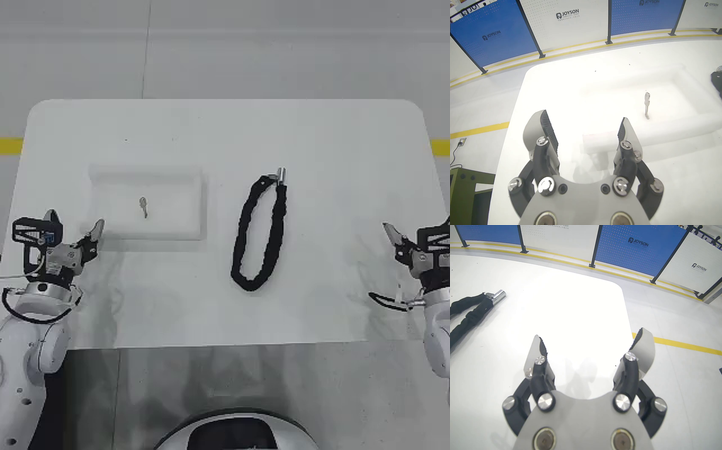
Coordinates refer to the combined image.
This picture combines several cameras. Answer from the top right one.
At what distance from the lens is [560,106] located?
0.242 meters

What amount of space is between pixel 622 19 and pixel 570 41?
3.629 ft

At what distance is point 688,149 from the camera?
0.536ft

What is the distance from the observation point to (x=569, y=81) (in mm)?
304

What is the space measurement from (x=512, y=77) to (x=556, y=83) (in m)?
2.184

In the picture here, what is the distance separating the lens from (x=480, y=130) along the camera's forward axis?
51.41 inches

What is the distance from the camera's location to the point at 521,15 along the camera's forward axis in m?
1.627

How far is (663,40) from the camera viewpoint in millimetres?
1909

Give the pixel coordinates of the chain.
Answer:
(647, 100)

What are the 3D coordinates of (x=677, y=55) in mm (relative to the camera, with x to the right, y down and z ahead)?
(323, -212, 322)

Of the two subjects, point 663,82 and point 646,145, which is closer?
point 646,145

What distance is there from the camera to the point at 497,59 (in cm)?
215.4

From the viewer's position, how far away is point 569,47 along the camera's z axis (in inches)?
86.27

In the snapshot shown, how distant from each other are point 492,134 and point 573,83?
1511mm

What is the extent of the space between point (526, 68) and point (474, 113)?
1.230m

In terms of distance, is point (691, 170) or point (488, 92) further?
point (488, 92)

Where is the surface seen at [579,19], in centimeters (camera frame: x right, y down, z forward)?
(-8.3, -179.8, 180.1)

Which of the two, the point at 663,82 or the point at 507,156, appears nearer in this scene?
the point at 507,156
